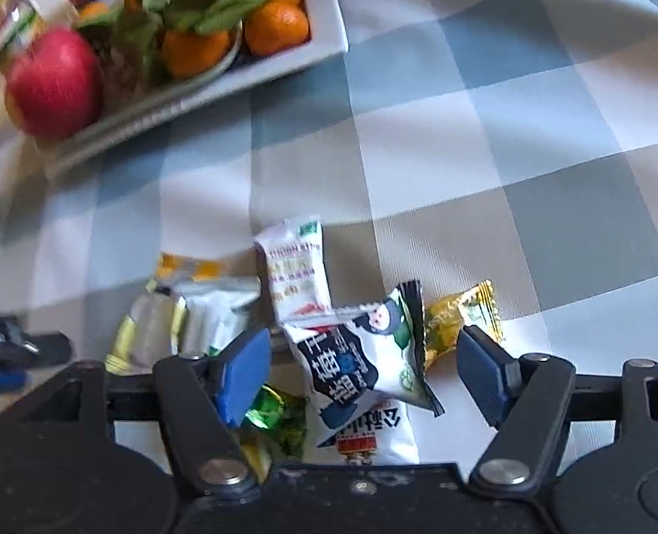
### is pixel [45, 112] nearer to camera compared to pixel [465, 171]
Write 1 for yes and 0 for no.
0

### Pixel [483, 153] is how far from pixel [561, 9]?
10.9 centimetres.

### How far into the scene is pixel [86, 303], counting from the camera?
27.7 centimetres.

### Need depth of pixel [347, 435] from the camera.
18.2 centimetres.

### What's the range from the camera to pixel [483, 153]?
22.0 centimetres.

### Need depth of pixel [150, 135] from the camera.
30.9 centimetres.

